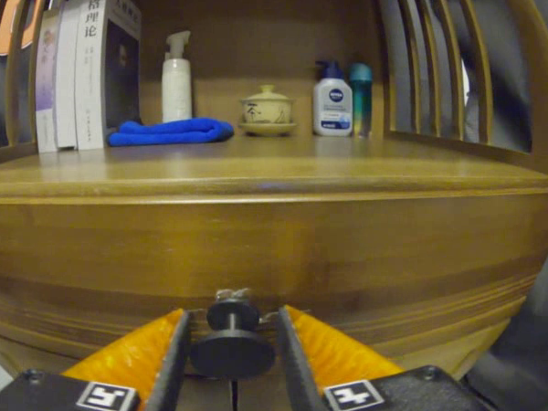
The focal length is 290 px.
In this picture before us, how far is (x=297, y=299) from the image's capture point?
143 millimetres

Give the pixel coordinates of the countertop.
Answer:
(237, 169)

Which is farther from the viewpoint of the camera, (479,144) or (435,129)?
(435,129)

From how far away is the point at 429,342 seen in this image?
181 millimetres

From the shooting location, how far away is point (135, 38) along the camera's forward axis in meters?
0.36

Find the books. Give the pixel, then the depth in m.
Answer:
[90, 68], 0.258 m

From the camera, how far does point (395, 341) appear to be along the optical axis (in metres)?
0.17

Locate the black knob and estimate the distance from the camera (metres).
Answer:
(232, 353), 0.115 metres

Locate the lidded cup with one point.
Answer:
[268, 109]

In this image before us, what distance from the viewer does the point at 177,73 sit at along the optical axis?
374 mm

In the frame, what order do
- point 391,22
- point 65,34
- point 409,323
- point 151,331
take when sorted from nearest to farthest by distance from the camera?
1. point 151,331
2. point 409,323
3. point 65,34
4. point 391,22

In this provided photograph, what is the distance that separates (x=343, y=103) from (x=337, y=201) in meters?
0.36

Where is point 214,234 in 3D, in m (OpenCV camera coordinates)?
(-0.026, 0.015, 0.126)

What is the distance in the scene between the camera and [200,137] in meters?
0.31

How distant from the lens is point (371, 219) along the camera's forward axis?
134 mm

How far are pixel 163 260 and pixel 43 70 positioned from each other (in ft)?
1.14

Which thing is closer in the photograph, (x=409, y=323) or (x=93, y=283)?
(x=93, y=283)

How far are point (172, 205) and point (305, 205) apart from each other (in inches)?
2.27

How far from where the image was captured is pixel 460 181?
0.14 m

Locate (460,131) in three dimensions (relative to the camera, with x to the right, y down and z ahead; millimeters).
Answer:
(227, -96, 288)

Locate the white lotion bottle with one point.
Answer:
(332, 102)

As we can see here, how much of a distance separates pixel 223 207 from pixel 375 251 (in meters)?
0.08
